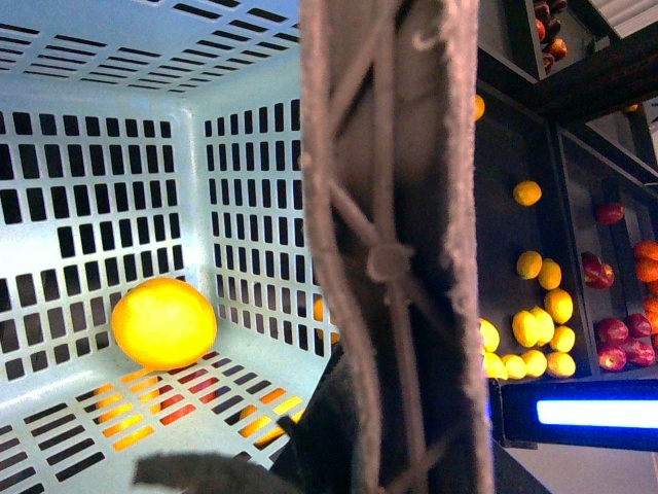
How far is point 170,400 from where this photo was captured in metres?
0.28

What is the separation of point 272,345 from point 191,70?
19.8 cm

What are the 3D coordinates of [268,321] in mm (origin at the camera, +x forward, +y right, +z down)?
(316, -46, 53)

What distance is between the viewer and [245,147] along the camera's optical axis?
0.29 meters

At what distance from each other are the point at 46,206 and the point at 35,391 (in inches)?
4.87

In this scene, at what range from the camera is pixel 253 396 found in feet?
0.94

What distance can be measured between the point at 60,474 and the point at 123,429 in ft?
0.13

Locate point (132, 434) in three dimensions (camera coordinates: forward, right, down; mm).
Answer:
(251, -121, 112)

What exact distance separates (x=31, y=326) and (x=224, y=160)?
0.17 metres

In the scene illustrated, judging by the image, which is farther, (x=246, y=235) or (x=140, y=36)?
(x=246, y=235)

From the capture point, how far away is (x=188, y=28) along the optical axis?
0.637 feet

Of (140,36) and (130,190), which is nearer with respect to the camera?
(140,36)

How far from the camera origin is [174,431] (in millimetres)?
250

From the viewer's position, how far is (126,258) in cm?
30.8

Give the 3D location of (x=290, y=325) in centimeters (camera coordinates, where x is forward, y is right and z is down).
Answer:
(30.2, -2.8, 5.4)

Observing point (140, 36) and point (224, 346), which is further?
point (224, 346)

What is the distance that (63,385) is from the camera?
0.28 metres

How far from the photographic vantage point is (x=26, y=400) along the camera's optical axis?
0.27m

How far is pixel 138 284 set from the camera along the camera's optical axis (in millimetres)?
294

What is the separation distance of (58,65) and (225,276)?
178 millimetres

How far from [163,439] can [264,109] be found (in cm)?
21.6
